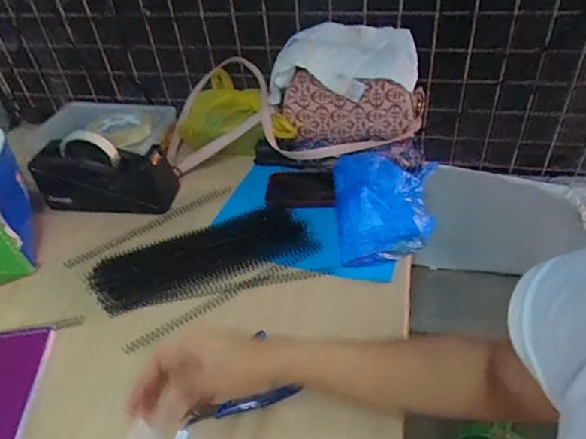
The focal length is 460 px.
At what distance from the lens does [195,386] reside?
417 mm

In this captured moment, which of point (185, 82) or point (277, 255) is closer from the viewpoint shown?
point (277, 255)

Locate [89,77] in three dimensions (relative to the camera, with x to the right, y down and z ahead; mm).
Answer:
(-446, -310, 1008)

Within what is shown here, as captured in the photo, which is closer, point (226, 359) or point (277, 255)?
point (226, 359)

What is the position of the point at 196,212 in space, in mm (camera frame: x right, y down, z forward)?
(-155, -11, 739)

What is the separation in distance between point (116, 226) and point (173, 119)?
0.301 metres

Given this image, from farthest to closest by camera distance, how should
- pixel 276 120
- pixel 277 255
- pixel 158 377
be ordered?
1. pixel 276 120
2. pixel 277 255
3. pixel 158 377

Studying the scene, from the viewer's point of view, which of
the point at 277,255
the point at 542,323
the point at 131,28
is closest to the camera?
the point at 542,323

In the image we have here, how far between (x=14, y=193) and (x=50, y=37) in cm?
45.5

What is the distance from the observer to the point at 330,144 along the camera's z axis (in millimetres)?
788

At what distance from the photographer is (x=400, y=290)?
23.88 inches

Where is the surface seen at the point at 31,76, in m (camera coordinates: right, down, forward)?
(-0.592, -0.325, 1.043)

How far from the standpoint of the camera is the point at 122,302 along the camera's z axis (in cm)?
61.6

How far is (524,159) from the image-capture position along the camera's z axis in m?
0.946

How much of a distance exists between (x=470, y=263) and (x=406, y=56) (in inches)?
22.79

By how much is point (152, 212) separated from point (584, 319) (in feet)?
2.166

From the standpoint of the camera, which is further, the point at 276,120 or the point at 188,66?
the point at 188,66

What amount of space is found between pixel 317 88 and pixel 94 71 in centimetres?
52.5

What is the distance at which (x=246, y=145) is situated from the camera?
86.6 centimetres

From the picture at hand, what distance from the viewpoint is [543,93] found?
892 millimetres

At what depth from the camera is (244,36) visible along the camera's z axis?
86.8 centimetres

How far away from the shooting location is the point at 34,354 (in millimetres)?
571

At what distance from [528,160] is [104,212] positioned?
830 millimetres
